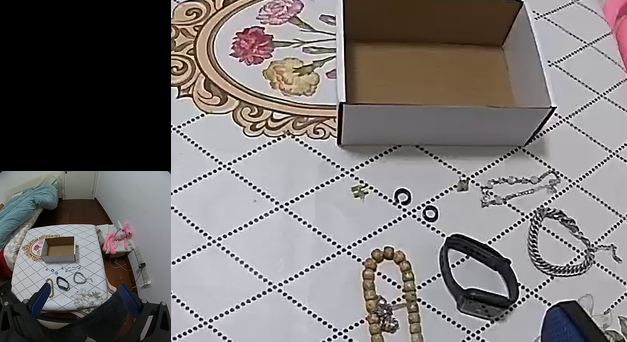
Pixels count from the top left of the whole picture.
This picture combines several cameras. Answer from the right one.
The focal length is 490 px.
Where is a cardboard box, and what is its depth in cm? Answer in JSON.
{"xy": [441, 119], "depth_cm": 39.0}
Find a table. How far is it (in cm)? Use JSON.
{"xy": [190, 67], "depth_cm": 46.4}
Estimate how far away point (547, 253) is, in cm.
39.5
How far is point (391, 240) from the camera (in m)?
0.398
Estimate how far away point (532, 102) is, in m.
0.411
